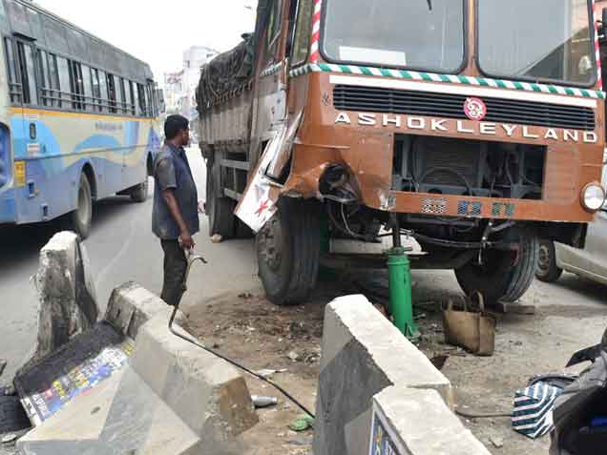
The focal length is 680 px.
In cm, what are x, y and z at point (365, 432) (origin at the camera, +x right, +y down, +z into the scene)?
(21, 71, 237)

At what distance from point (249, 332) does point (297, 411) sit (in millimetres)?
1634

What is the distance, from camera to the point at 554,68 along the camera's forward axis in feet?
17.8

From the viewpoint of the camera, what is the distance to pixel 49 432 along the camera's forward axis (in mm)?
3390

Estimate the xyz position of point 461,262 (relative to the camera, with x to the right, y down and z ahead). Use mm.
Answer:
(1395, 312, 6020)

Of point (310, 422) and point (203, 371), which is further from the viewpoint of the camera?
point (310, 422)

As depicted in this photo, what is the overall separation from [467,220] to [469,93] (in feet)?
3.25

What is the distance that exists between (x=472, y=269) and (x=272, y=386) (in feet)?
9.97

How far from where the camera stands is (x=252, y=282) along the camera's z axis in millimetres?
7503

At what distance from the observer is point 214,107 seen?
10417 millimetres

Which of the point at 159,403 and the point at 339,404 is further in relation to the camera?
the point at 159,403

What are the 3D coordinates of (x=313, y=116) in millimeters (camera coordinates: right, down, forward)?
(72, -800, 4922)

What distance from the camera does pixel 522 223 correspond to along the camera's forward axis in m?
5.53

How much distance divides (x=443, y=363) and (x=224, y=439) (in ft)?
7.91

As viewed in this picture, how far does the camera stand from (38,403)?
13.1ft

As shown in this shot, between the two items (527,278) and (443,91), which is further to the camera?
(527,278)

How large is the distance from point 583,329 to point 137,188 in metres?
11.8

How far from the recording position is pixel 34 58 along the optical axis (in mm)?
8778

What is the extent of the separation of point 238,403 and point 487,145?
10.8 feet

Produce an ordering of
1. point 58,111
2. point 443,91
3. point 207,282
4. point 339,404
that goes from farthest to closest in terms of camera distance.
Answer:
point 58,111 → point 207,282 → point 443,91 → point 339,404

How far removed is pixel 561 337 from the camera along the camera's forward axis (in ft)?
18.8

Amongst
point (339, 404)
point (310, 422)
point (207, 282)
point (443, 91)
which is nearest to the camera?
point (339, 404)

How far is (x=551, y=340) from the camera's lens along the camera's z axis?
5635 mm
